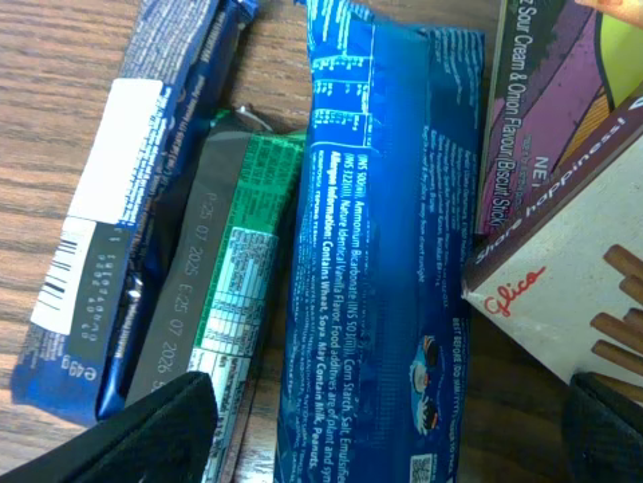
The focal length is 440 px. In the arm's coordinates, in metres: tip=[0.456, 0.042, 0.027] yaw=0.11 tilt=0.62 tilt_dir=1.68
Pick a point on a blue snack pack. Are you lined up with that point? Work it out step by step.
Blue snack pack: pixel (377, 322)
Where the gripper would land if lowered straight down: (381, 396)
Gap right in the image ~ -0.001 m
Gap up in the image ~ 0.016 m
Image right, in the arm's axes = (cos(yaw), sin(yaw)) = (cos(0.11), sin(0.11)) = (0.994, 0.110)
Image up, in the arm's axes = (-sin(yaw), cos(yaw)) = (-0.110, 0.994)
Move = gap right * image right + gap up * image up = -0.001 * (0.994, 0.110) + 0.016 * (-0.110, 0.994) = (-0.003, 0.016) m
New position = tip + move = (0.456, 0.042) + (-0.003, 0.016) = (0.453, 0.058) m
Distance to move = sqrt((-0.003)**2 + 0.016**2) = 0.016 m
Lined up (within 0.02 m)? 0.016 < 0.02, so yes
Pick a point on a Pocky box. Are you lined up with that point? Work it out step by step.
Pocky box: pixel (639, 275)
Where the gripper would land if lowered straight down: (381, 396)
Gap right in the image ~ 0.045 m
Gap up in the image ~ 0.025 m
Image right, in the arm's axes = (cos(yaw), sin(yaw)) = (cos(0.11), sin(0.11)) = (0.994, 0.110)
Image up, in the arm's axes = (-sin(yaw), cos(yaw)) = (-0.110, 0.994)
Move = gap right * image right + gap up * image up = 0.045 * (0.994, 0.110) + 0.025 * (-0.110, 0.994) = (0.042, 0.030) m
New position = tip + move = (0.456, 0.042) + (0.042, 0.030) = (0.498, 0.072) m
Distance to move = sqrt(0.042**2 + 0.030**2) = 0.052 m
Lined up (within 0.02 m)? 0.052 >= 0.02, so no
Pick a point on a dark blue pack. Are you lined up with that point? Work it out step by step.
Dark blue pack: pixel (74, 369)
Where the gripper would land if lowered straight down: (381, 396)
Gap right in the image ~ -0.080 m
Gap up in the image ~ 0.003 m
Image right, in the arm's axes = (cos(yaw), sin(yaw)) = (cos(0.11), sin(0.11)) = (0.994, 0.110)
Image up, in the arm's axes = (-sin(yaw), cos(yaw)) = (-0.110, 0.994)
Move = gap right * image right + gap up * image up = -0.080 * (0.994, 0.110) + 0.003 * (-0.110, 0.994) = (-0.080, -0.006) m
New position = tip + move = (0.456, 0.042) + (-0.080, -0.006) = (0.376, 0.036) m
Distance to move = sqrt((-0.080)**2 + (-0.006)**2) = 0.080 m
Lined up (within 0.02 m)? 0.080 >= 0.02, so no
